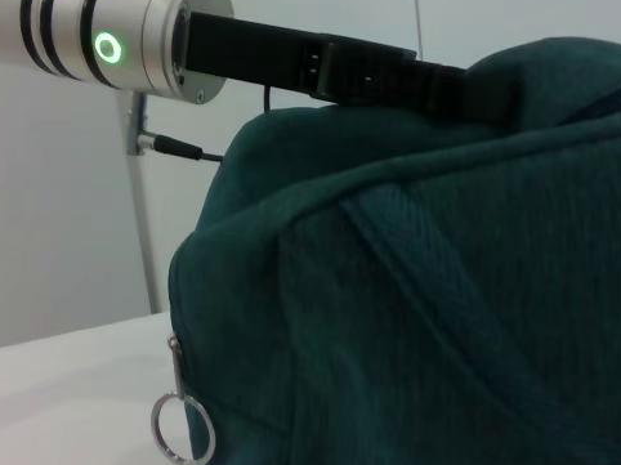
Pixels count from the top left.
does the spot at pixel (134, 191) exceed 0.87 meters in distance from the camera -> Yes.
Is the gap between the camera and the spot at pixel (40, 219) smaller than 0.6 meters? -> No.
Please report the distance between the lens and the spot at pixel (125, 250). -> 1.40 meters, roughly.
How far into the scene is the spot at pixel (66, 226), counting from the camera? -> 1.35 meters, roughly.
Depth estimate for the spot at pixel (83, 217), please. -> The spot at pixel (83, 217) sits about 1.36 meters away.
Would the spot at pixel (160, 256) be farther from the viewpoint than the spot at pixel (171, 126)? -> Yes.
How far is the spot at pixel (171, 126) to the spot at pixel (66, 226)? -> approx 0.32 meters
